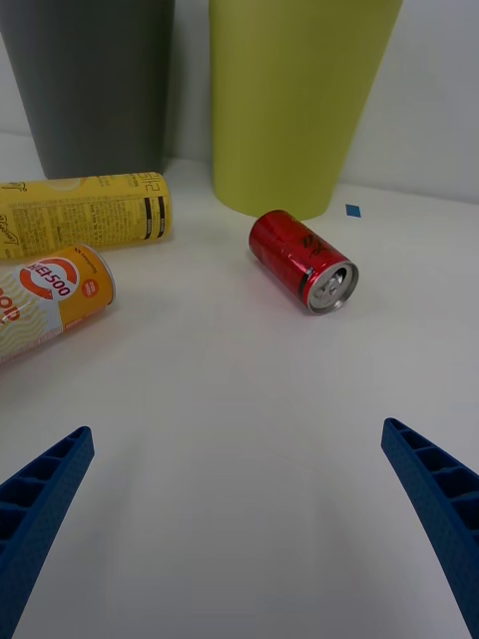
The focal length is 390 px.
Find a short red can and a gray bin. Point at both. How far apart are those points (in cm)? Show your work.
Short red can: pixel (303, 260), depth ≈ 32.4 cm
Gray bin: pixel (100, 80), depth ≈ 40.6 cm
Offset in the image plane ≈ 28.3 cm
Depth offset = 40.6 - 32.4 = 8.2 cm
Straight-line distance = √(offset in the image plane² + depth offset²) = √(28.3² + 8.2²) = 29.5 cm
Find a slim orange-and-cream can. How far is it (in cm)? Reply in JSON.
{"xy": [50, 300], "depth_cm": 25.4}
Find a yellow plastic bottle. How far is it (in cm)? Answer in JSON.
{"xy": [85, 208], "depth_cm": 34.1}
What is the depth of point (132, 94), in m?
0.431
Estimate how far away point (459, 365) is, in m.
0.312
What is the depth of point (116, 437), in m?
0.230
